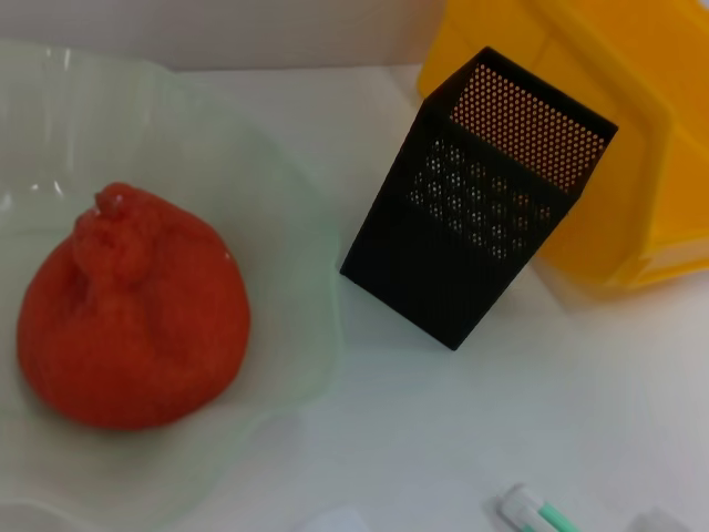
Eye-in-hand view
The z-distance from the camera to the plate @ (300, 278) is 296 millimeters.
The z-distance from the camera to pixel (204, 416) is 264 millimeters.
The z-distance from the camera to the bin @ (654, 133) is 319 millimeters.
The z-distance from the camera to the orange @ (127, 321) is 227 millimeters.
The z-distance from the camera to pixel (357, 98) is 484 millimeters.
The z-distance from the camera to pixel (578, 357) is 384 millimeters.
